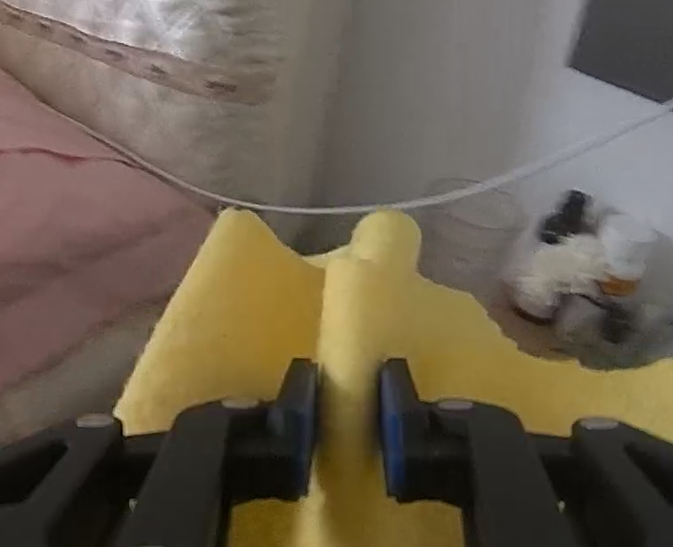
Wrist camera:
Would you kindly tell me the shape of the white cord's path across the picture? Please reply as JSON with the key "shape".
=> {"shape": "shallow downward curve"}
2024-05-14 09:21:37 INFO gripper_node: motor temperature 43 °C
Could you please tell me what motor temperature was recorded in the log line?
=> The recorded motor temperature was 43 °C.
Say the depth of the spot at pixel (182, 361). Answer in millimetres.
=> About 123 mm.
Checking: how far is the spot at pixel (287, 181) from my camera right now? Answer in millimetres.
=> About 599 mm.
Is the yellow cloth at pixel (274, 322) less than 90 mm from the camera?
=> No.
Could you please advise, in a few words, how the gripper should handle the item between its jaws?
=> Pinch the fold gently, lift slowly
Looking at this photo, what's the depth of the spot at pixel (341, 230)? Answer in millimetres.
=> About 654 mm.
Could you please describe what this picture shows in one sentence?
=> A dark two-jaw gripper is closed around a fold of yellow cloth, with a white cord hanging across the view, pink and pale fabric on the left, and a few small containers on the right.
